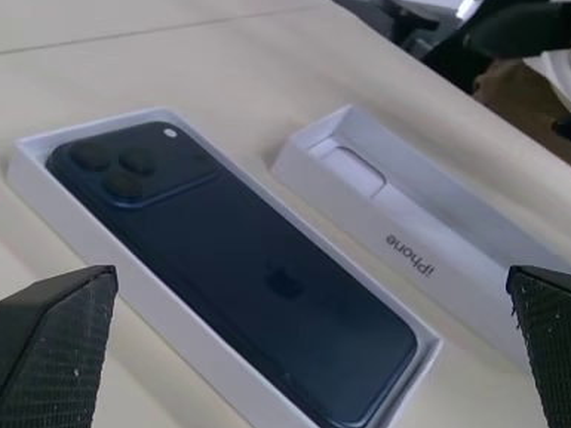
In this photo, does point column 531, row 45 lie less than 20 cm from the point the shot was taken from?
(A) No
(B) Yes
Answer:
A
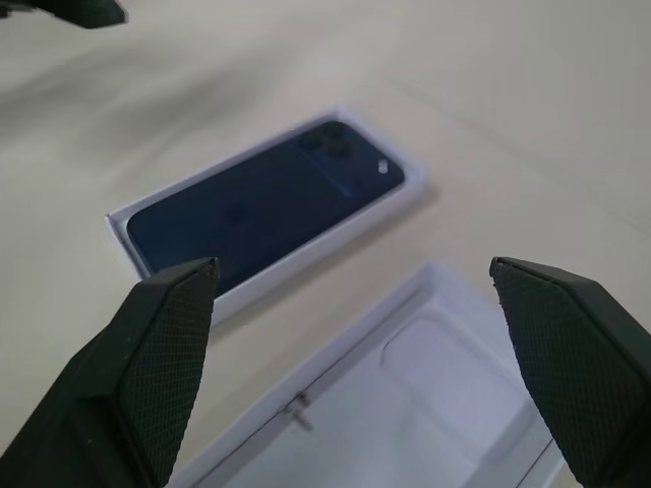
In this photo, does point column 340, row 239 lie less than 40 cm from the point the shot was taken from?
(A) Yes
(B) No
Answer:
A
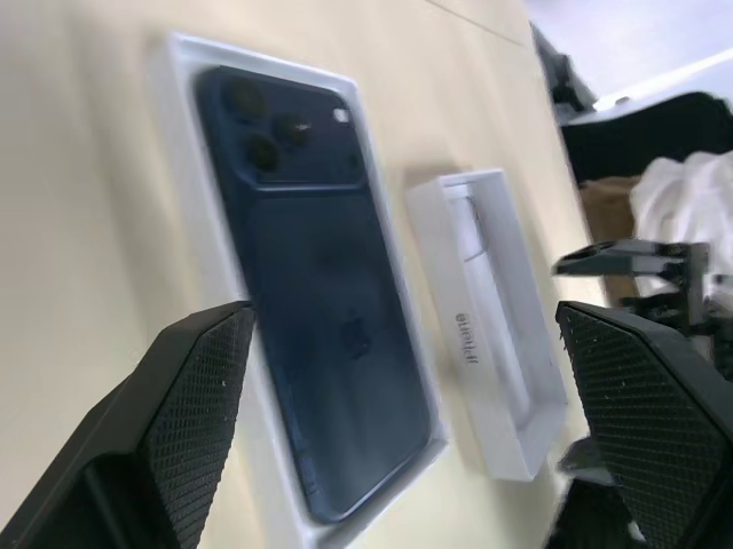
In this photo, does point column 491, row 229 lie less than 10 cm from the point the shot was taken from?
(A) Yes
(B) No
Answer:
B
